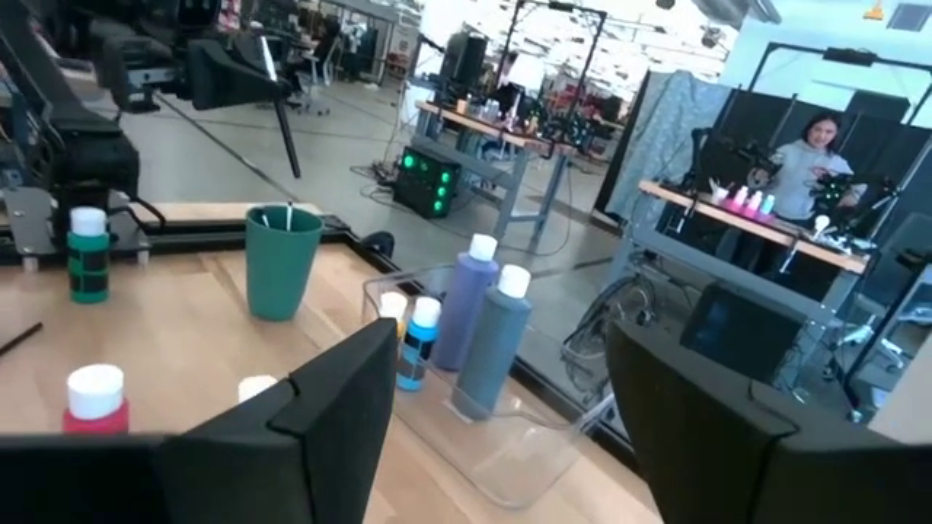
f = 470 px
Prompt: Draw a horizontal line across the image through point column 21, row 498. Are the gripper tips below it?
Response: no

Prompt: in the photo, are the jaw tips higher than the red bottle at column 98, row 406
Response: yes

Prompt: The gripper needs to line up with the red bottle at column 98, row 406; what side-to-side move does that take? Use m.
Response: left by 0.231

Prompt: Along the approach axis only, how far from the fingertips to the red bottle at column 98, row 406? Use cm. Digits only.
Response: 13.6

